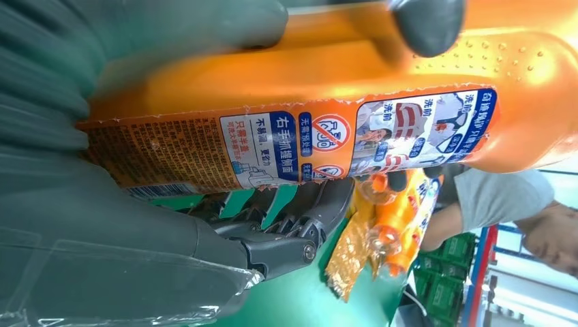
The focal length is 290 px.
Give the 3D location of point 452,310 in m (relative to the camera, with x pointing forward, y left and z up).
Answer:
(2.241, -1.266, -1.111)

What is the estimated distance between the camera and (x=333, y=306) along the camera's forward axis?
1.639 feet

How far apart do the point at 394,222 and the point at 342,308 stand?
0.182m

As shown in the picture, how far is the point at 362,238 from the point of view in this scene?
540 mm

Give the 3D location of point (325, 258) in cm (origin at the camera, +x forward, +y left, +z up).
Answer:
(46.2, -5.9, -14.4)

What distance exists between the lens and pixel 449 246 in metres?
2.556

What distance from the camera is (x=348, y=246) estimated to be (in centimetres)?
50.9

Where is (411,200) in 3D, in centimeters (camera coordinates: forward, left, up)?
(53.3, -22.4, -6.1)

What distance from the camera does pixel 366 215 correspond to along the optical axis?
545 mm

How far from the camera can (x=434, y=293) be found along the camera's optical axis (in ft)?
7.664

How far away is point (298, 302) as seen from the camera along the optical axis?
41.8 cm

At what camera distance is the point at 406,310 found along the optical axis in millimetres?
812

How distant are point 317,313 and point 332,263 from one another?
0.082m

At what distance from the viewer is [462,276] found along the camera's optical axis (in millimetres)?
2396
